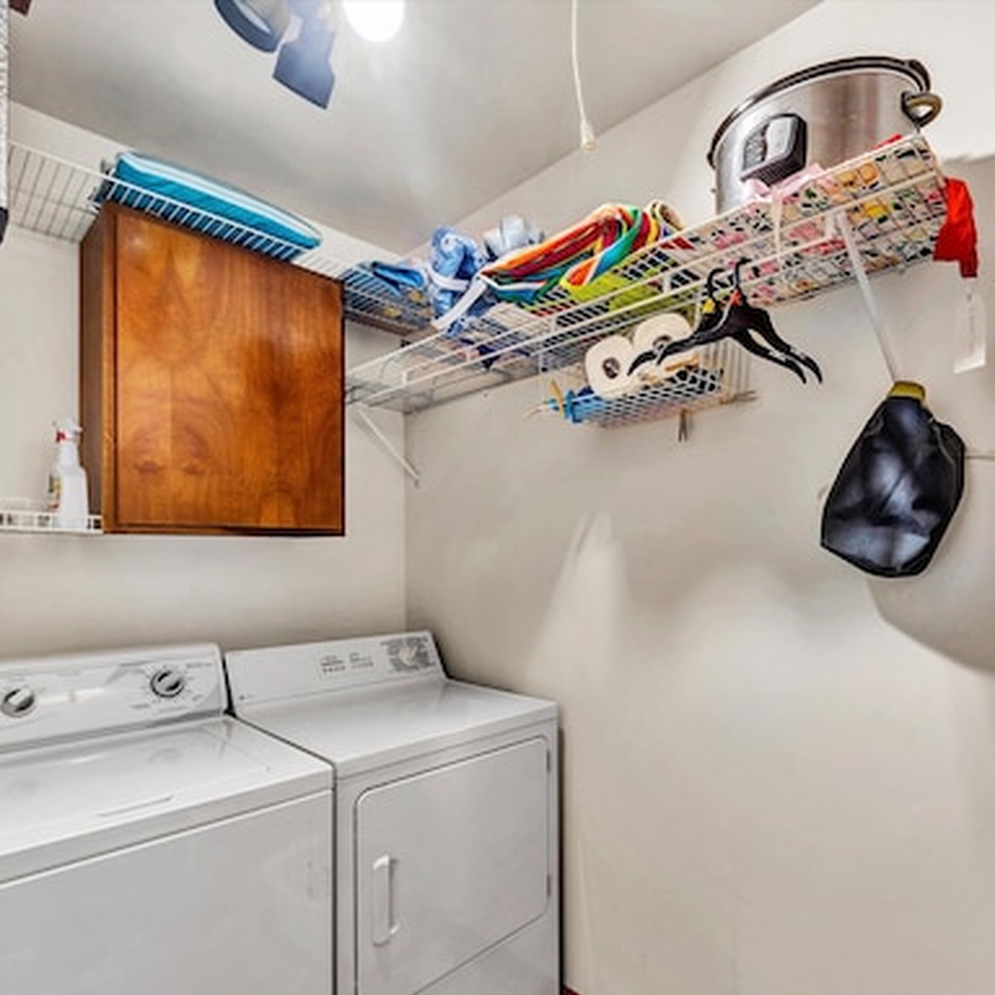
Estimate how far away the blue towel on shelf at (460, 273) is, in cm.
150.4
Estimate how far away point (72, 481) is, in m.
1.558
